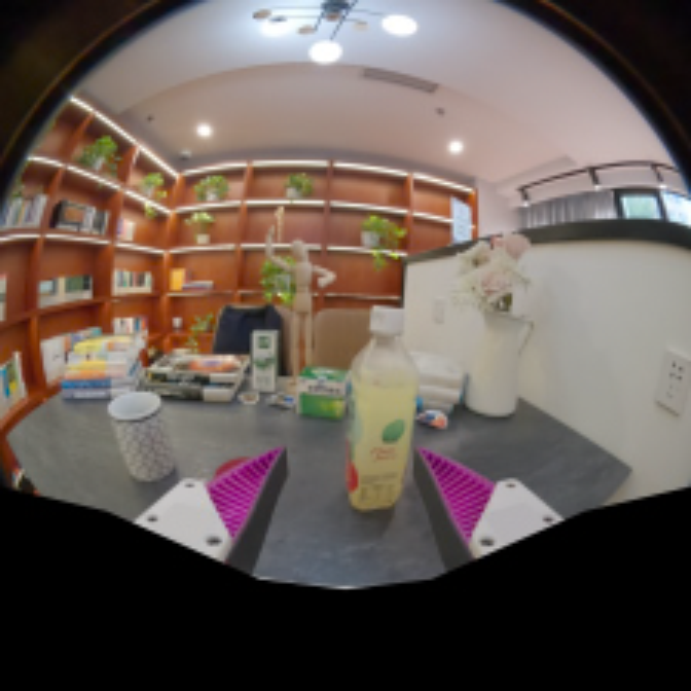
- Flicking between left and right images of a stereo camera here, which would appear to jump more: the packages or the bottle located at (380, 414)?
= the bottle
- Would moving the gripper rightward in the image take it from the bottle located at (380, 414) toward the packages?
= no
- With only the camera's flash as light, would the bottle located at (380, 414) receive less flash light than the packages?
= no
- From which side should air be blown at the packages to move it toward the photo's middle, left or right?
= left
